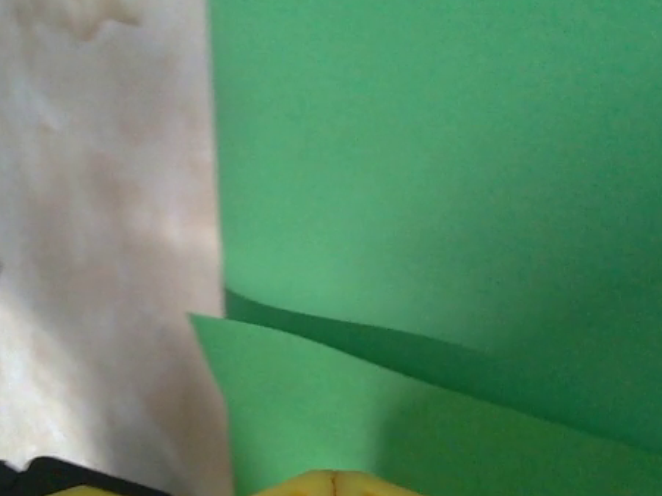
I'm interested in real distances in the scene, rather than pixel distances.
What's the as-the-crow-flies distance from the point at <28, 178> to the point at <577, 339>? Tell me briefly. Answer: Somewhere around 19 cm.
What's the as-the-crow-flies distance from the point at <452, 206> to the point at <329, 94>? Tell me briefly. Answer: Somewhere around 3 cm.
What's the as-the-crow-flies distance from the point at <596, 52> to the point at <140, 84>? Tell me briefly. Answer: Somewhere around 11 cm.
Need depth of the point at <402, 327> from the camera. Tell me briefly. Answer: 10 cm from the camera.
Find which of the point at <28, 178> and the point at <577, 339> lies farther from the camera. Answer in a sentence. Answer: It's the point at <28, 178>.
